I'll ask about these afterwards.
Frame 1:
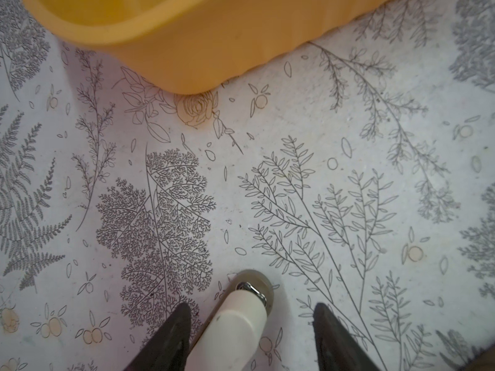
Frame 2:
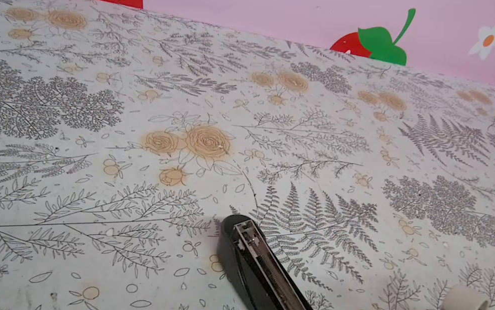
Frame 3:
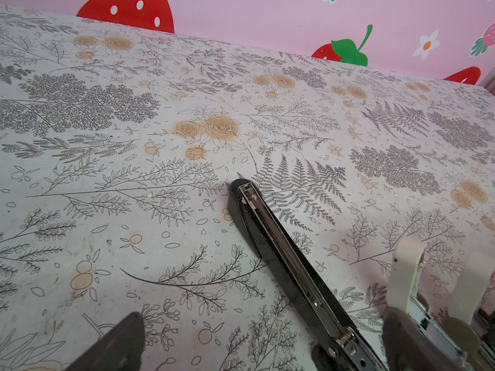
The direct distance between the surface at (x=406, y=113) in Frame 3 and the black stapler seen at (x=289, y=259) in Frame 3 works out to 0.405 meters.
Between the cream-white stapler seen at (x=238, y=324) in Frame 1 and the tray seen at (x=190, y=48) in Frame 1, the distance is 0.108 meters.
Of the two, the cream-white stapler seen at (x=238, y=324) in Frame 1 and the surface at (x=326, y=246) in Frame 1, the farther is the surface at (x=326, y=246) in Frame 1.
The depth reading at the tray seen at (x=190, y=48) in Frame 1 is 0.087 meters.
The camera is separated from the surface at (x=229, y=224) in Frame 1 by 0.129 meters.
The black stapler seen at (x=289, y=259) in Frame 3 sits 0.187 meters from the camera.
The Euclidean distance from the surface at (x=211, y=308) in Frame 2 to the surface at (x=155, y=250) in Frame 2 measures 0.053 meters.
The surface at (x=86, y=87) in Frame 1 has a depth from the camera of 0.158 meters.
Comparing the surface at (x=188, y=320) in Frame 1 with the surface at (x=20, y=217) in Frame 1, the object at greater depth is the surface at (x=20, y=217) in Frame 1.
